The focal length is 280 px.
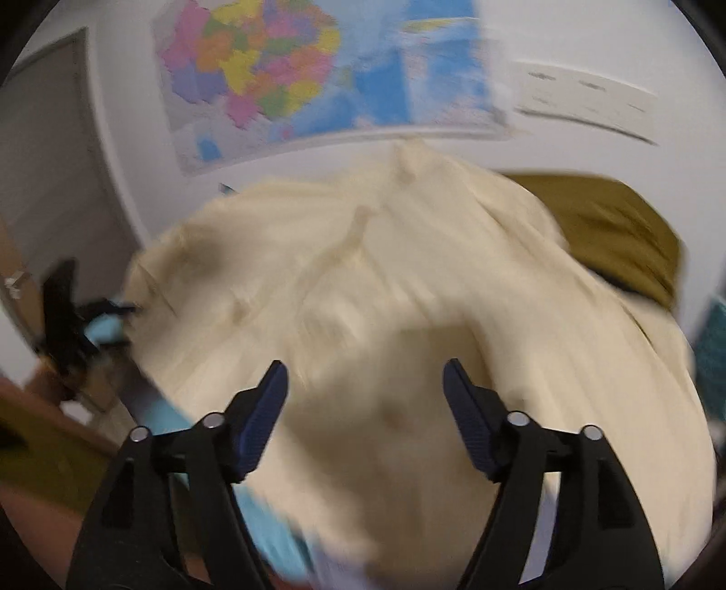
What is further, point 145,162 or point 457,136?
point 145,162

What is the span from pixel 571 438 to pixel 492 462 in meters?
0.030

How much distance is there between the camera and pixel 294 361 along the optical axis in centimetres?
26.3

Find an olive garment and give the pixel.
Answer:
(622, 232)

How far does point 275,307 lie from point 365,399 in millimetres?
171

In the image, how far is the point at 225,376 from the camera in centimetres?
26.3

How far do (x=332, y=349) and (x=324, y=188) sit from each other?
31.9 centimetres

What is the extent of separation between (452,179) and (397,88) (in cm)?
20.4

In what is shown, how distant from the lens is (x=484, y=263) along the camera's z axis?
0.271 meters

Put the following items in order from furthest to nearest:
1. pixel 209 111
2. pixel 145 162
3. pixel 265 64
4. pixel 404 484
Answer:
1. pixel 145 162
2. pixel 209 111
3. pixel 265 64
4. pixel 404 484

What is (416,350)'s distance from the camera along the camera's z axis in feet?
0.796

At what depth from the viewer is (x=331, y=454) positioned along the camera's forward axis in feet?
0.632

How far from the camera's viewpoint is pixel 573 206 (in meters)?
0.284

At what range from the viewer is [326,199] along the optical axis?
456 mm

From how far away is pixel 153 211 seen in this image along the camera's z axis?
0.981 meters

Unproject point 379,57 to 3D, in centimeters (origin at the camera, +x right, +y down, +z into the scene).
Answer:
(2.5, -40.1, 34.5)

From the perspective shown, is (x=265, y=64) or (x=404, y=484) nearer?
(x=404, y=484)

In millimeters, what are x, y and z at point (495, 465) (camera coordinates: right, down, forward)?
(36, 47, 62)
